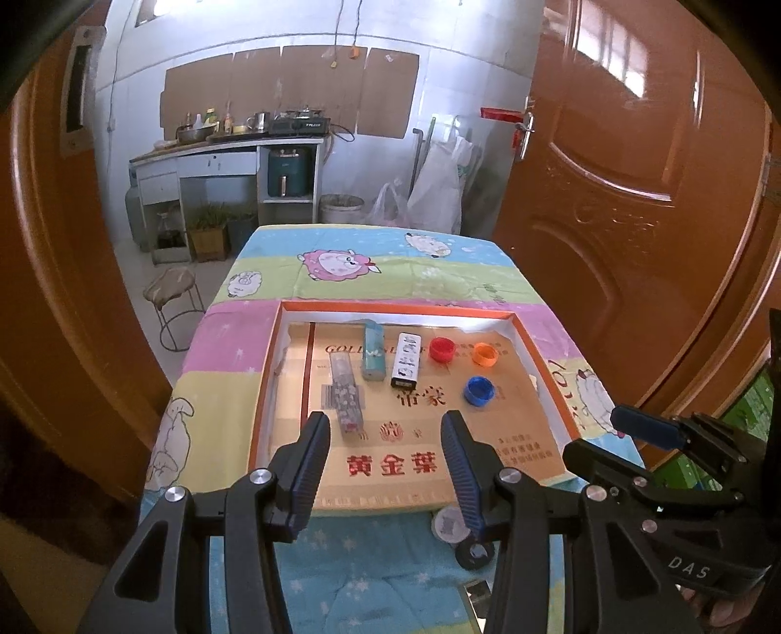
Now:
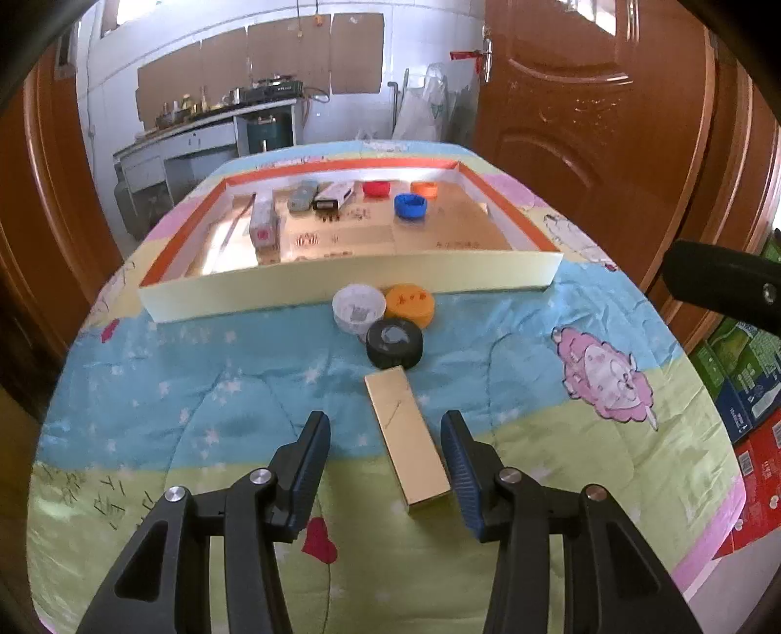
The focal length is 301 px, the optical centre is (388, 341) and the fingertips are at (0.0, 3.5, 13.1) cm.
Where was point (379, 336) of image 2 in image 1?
[468, 552]
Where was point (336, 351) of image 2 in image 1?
[438, 557]
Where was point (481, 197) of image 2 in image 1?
[530, 366]
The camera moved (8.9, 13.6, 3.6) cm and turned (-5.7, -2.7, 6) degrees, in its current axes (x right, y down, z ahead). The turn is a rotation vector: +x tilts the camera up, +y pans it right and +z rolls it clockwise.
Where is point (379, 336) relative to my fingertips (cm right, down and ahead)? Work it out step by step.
Same point in image 1: (468, 552)
Lens distortion: too large to triangulate
Depth by eye ~ 15.4 cm
Right of the camera = (x - centre x) * depth / focal length = (379 - 388) * 15.4 / 301 = -0.5 cm
Down from the camera = (y - centre y) * depth / focal length = (336 - 341) * 15.4 / 301 = -0.3 cm
From the fingertips = (right, down, depth) - fingertips = (-0.5, -0.3, 15.4) - (0.0, 3.5, 13.1) = (-0.5, -3.8, 2.3) cm
Between the fingers? no
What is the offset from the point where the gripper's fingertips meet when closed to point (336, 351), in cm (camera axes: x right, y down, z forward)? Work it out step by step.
Same point in image 1: (438, 557)
Lens distortion: too large to triangulate
Depth by eye ~ 15.9 cm
Right of the camera = (x - centre x) * depth / focal length = (336 - 388) * 15.9 / 301 = -2.7 cm
Down from the camera = (y - centre y) * depth / focal length = (351 - 341) * 15.9 / 301 = 0.5 cm
From the fingertips = (right, down, depth) - fingertips = (-2.7, 0.5, 15.9) - (0.0, 3.5, 13.1) = (-2.7, -3.0, 2.8) cm
Between the fingers? no
